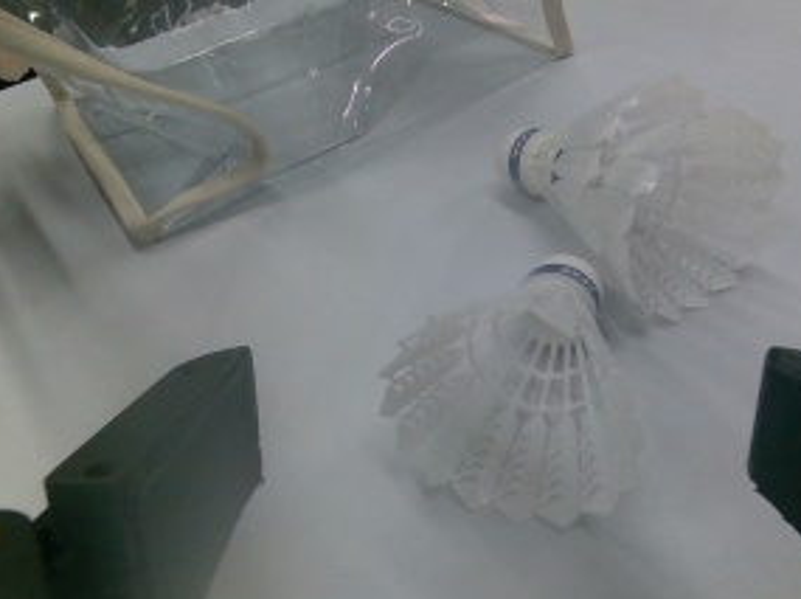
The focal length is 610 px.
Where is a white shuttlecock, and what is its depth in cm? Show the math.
Position in the image: (670, 232)
Edges: (595, 110), (741, 265)
Size in pixels = sqrt((741 - 595)^2 + (265 - 110)^2) = 213 px
Actual size ≈ 7.2 cm
Depth = focal length * actual size / size in pixels = 610 * 7.2 / 213 = 20.6 cm
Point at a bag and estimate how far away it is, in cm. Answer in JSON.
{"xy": [245, 57], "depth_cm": 39.8}
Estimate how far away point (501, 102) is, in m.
0.310
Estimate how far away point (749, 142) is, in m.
0.184
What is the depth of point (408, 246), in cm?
24.3
